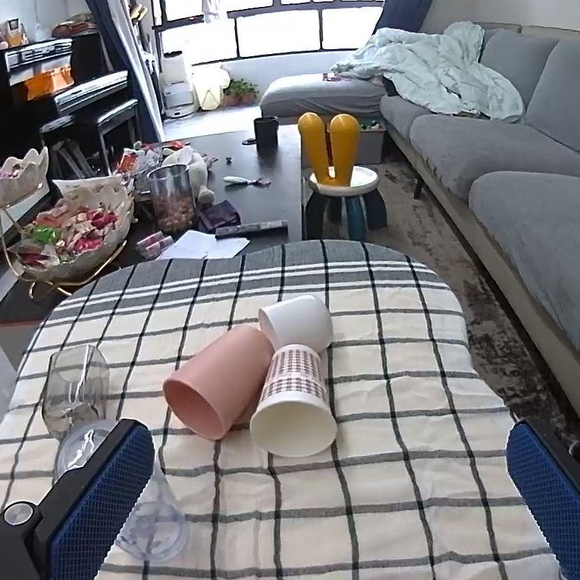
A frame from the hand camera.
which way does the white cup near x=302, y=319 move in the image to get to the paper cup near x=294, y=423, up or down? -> down
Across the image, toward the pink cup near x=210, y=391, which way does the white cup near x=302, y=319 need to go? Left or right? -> left
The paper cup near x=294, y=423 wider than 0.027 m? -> yes
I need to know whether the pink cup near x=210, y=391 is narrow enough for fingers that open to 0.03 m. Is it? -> no
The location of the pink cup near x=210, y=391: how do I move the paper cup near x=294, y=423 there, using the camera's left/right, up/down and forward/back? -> 0.073 m to the left; 0.025 m up; 0.001 m forward
